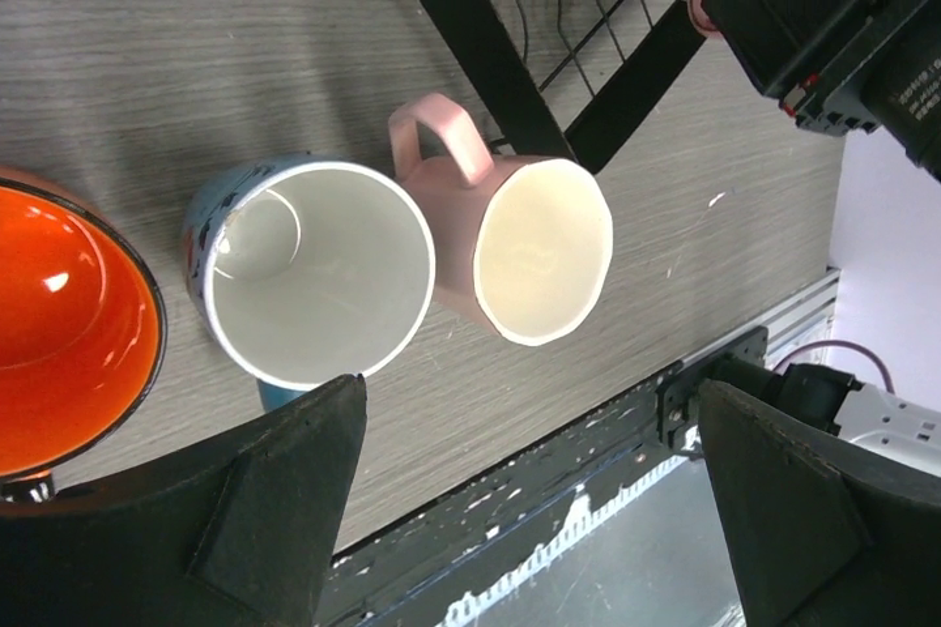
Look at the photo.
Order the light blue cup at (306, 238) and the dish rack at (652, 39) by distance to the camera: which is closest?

The light blue cup.

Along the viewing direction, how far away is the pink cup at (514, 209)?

Approximately 26.6 centimetres.

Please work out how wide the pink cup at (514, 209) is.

Approximately 7.3 centimetres.

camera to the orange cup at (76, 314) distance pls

Approximately 22.7 centimetres.

